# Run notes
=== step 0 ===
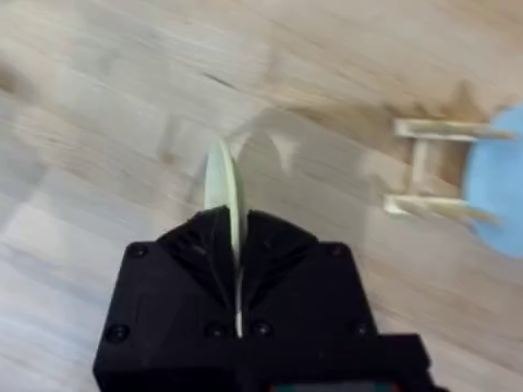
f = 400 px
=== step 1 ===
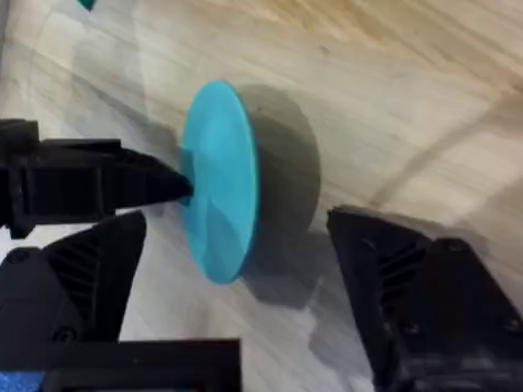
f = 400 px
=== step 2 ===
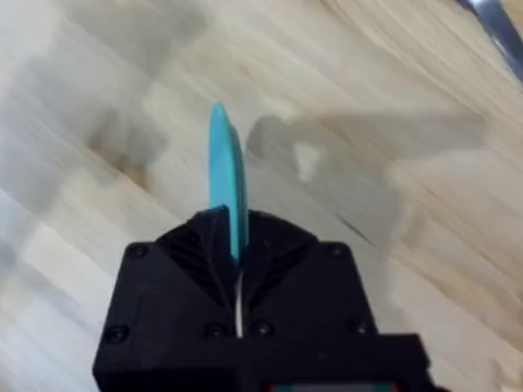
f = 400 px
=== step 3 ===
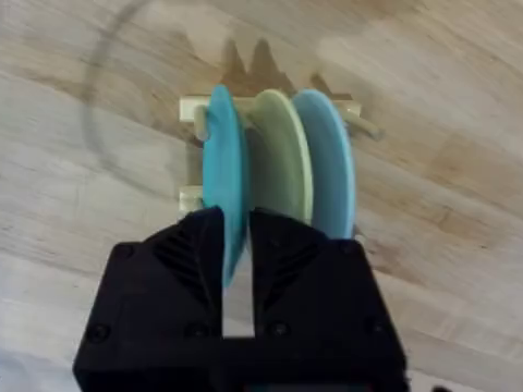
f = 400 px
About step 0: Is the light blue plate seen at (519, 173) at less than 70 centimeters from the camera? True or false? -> true
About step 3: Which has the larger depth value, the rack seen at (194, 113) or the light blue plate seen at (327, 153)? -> My answer is the rack.
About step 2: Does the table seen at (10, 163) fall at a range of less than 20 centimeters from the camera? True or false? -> false
